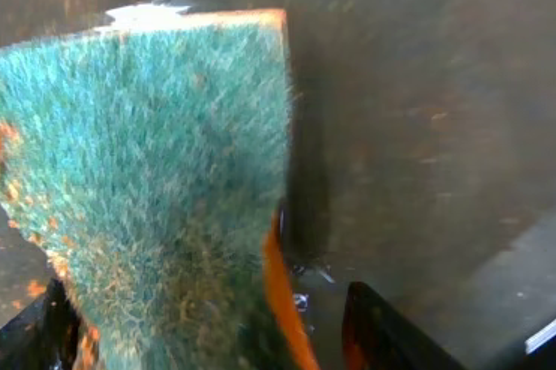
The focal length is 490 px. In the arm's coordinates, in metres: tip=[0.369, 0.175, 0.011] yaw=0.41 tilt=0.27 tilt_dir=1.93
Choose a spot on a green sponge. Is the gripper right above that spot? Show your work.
Green sponge: at (123, 122)
Going straight down, the gripper lands at: (207, 311)
Error right in the picture ≈ -0.013 m
Error up in the picture ≈ 0.040 m
Picture right, in the arm's axes = (cos(yaw), sin(yaw)) = (cos(0.41), sin(0.41)) = (0.917, 0.399)
Picture up, in the arm's axes = (-sin(yaw), cos(yaw)) = (-0.399, 0.917)
Move = error right × picture right + error up × picture up = -0.013 × (0.917, 0.399) + 0.040 × (-0.399, 0.917) = (-0.028, 0.031) m
New position = tip + move = (0.369, 0.175) + (-0.028, 0.031) = (0.341, 0.206) m
Length of the move = √((-0.028)² + 0.031²) = 0.042 m
Lined up (within 0.02 m)? 0.042 ≥ 0.02, so no
